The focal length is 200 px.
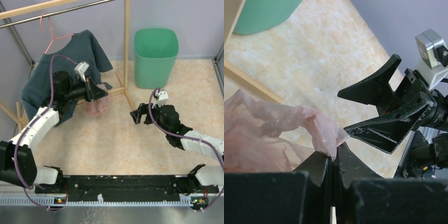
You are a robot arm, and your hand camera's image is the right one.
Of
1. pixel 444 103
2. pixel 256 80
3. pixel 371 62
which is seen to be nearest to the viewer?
pixel 444 103

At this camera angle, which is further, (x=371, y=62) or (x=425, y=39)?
(x=371, y=62)

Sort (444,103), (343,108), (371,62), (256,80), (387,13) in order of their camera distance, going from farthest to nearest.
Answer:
(387,13) → (371,62) → (343,108) → (256,80) → (444,103)

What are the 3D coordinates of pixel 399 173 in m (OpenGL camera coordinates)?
(0.177, -0.172, -0.561)

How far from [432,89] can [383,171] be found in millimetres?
296

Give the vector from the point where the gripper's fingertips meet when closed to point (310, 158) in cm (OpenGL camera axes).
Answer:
(-1.1, -0.3, 5.3)

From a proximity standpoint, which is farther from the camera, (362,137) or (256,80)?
(256,80)

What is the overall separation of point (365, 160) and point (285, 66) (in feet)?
0.948

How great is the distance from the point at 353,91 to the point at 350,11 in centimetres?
43.6

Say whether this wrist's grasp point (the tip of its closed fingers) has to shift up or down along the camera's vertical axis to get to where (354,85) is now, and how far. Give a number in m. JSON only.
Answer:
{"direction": "up", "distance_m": 0.066}

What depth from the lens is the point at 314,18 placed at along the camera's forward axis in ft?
1.804

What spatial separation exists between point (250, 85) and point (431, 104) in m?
0.290

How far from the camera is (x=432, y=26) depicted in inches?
26.69

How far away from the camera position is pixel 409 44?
0.748 metres

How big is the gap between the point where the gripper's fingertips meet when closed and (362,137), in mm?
151

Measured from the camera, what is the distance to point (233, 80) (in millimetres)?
354

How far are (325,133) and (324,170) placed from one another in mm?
36

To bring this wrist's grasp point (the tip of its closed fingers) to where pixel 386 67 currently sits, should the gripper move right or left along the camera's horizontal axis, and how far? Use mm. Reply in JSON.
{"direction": "right", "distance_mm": 87}

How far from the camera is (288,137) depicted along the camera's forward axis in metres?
0.381

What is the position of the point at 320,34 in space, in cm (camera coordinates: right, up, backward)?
(-4.3, 21.0, -54.2)

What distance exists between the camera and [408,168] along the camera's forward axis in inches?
22.78

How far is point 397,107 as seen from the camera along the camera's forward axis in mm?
332

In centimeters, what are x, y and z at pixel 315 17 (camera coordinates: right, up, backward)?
(-5.7, 26.0, -55.2)

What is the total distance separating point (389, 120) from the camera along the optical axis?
0.271 metres

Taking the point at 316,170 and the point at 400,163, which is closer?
the point at 316,170

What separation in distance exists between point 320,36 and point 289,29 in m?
0.093

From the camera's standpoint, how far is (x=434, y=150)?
1.822 ft
